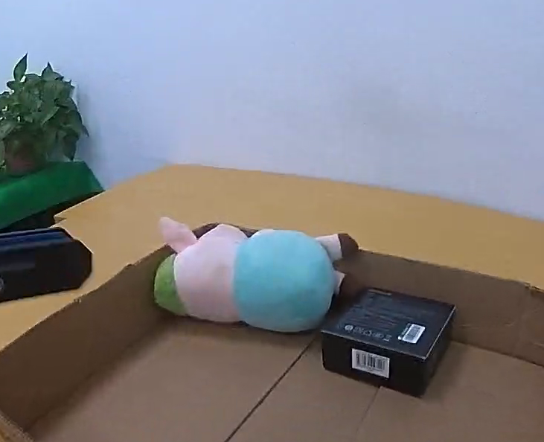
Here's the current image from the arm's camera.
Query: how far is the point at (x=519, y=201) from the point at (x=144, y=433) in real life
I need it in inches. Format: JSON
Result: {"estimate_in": 30.5}
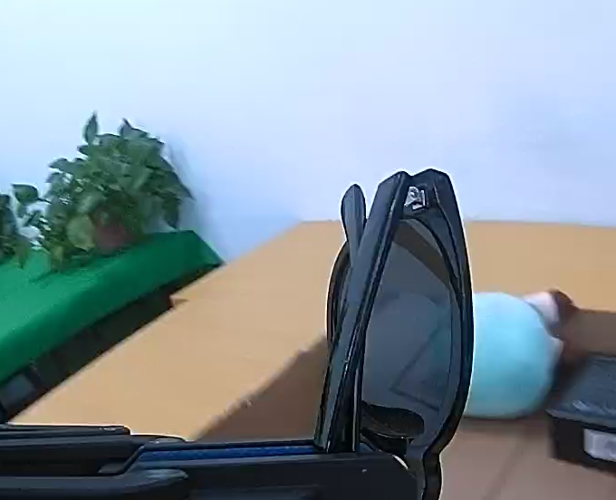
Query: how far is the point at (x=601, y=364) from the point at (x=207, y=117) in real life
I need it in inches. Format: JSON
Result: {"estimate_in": 41.1}
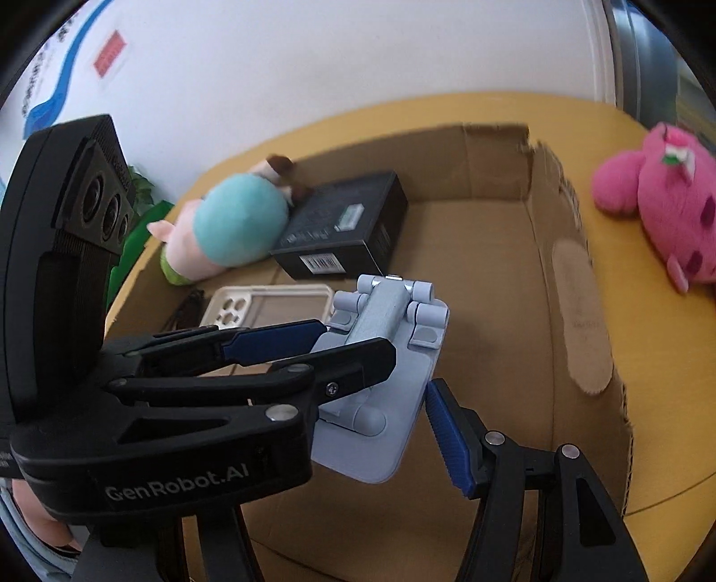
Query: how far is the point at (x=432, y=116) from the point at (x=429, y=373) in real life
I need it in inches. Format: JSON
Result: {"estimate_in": 19.7}
